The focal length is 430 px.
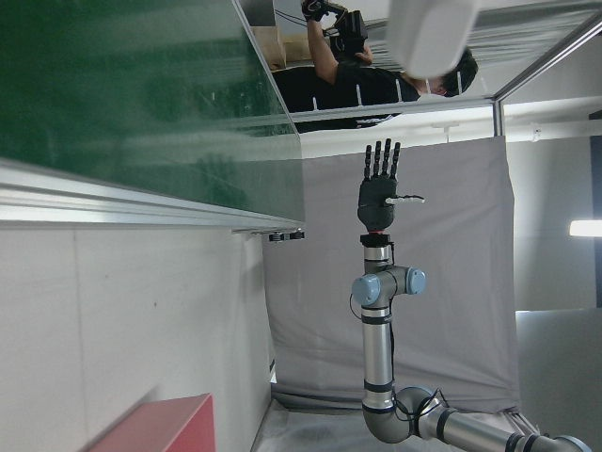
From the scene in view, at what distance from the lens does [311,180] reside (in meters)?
1.723

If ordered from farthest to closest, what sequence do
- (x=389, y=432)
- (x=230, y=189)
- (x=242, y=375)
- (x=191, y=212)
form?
1. (x=242, y=375)
2. (x=389, y=432)
3. (x=230, y=189)
4. (x=191, y=212)

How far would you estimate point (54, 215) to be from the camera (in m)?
0.178

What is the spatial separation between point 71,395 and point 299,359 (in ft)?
4.194

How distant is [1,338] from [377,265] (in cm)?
101.3

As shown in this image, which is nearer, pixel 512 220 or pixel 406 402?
pixel 406 402

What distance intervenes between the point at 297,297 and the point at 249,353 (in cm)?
37.8

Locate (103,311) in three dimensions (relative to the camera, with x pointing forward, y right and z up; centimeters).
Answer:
(57.2, -26.2, -11.3)

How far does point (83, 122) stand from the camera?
193 mm

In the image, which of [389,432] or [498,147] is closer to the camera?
[389,432]

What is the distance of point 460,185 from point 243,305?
93.0cm

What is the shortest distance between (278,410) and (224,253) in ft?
2.532

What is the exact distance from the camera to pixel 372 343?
117.4 cm

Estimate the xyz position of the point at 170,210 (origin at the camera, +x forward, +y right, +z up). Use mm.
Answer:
(296, -90, 11)

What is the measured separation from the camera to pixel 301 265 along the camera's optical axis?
1.713m

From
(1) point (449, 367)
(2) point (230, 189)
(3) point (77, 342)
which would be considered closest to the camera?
(2) point (230, 189)

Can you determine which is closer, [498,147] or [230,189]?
[230,189]

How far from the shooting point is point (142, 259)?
27.24 inches

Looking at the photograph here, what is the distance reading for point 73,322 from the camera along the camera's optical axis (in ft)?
1.667

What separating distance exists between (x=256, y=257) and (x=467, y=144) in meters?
0.902

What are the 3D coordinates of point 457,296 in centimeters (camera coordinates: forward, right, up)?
(162.7, 58.2, -26.3)

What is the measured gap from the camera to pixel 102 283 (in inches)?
22.60

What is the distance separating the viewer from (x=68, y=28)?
18.4cm
